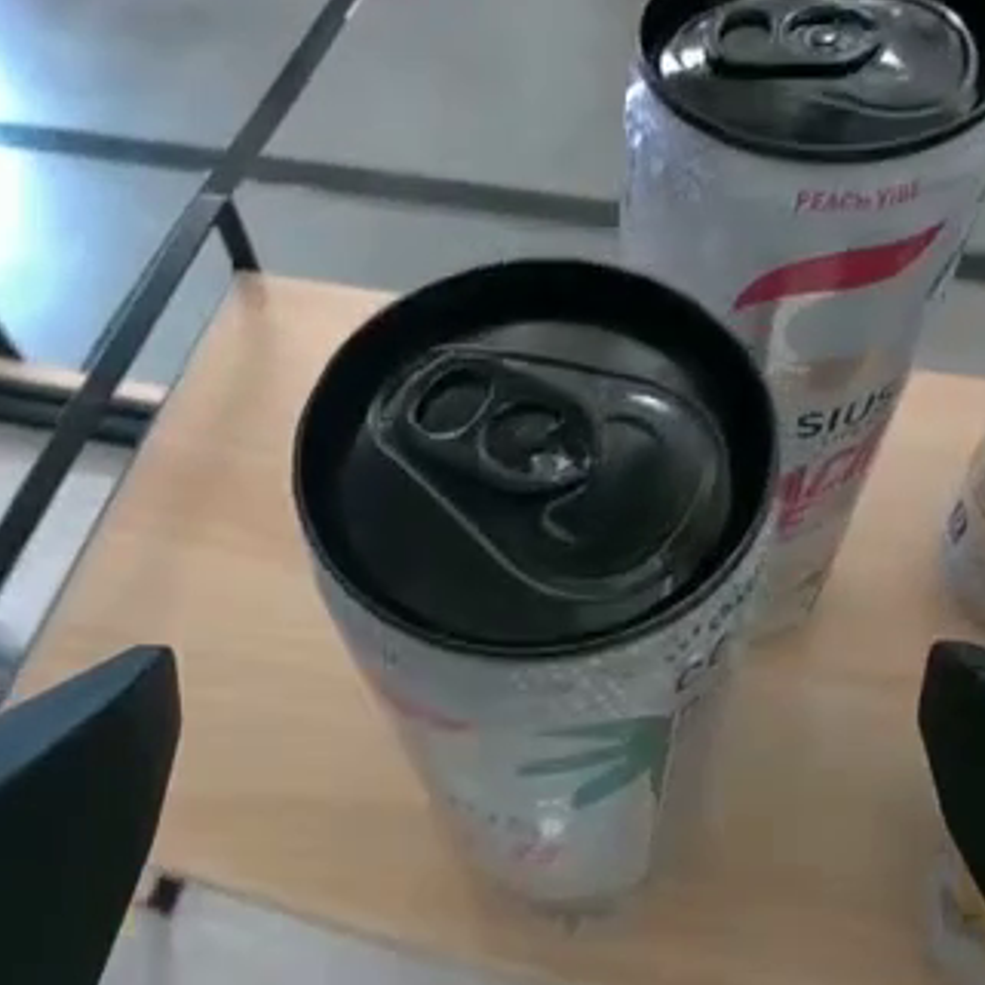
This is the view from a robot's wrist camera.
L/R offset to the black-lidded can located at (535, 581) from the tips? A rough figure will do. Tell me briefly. Close to 4 millimeters left.
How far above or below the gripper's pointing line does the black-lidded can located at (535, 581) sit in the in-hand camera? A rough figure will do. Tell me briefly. A correction of 14 millimeters up.
